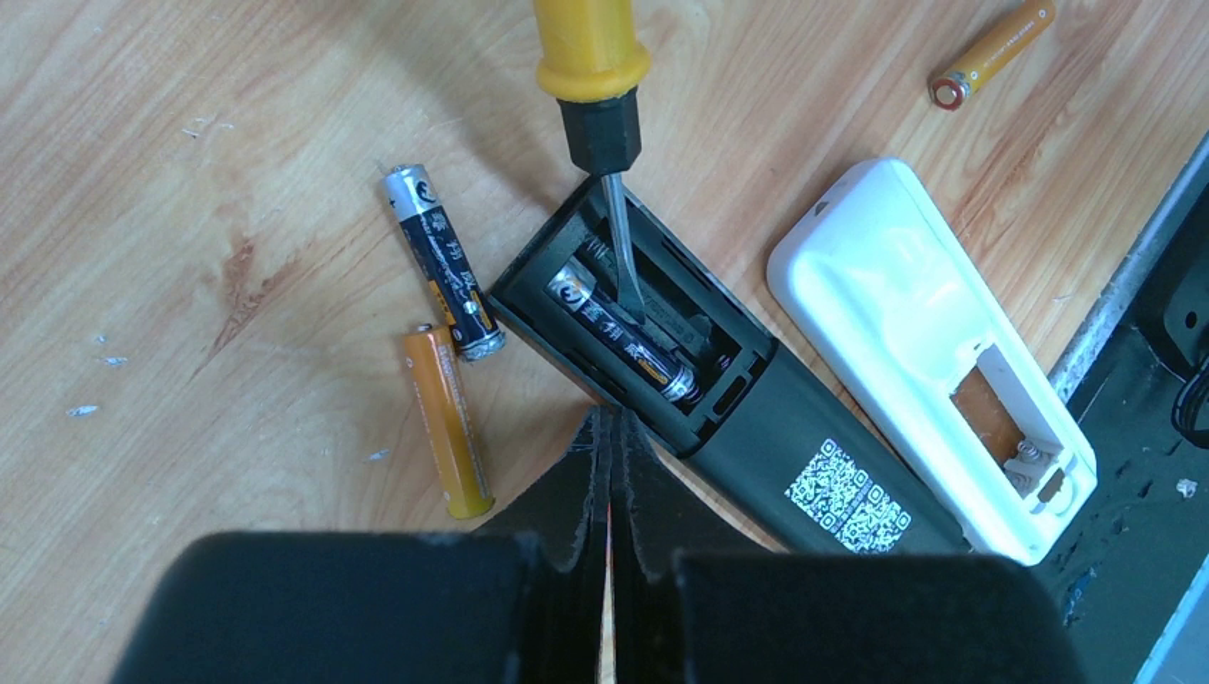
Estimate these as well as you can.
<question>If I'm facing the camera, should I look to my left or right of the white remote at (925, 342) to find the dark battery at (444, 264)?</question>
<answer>right</answer>
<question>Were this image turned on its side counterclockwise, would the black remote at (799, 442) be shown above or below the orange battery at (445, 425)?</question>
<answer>above</answer>
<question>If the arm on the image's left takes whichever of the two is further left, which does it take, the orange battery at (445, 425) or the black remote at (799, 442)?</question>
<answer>the orange battery</answer>
